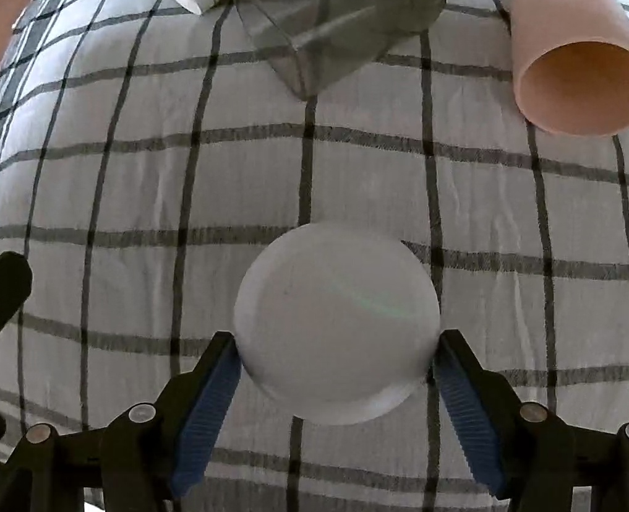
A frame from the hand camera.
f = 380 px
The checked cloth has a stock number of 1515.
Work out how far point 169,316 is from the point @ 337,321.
10.6 cm

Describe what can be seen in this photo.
A black gripper with ribbed blue-grey pads has its two fingers on either side of a round, whitish object. Beneath it is a pale grey cloth with a dark checked pattern. Near the top are a see-through greyish item and an open peach-coloured cup lying on its side.

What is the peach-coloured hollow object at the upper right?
A cup lying on its side

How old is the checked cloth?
The photo can't tell me that.

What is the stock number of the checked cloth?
1515

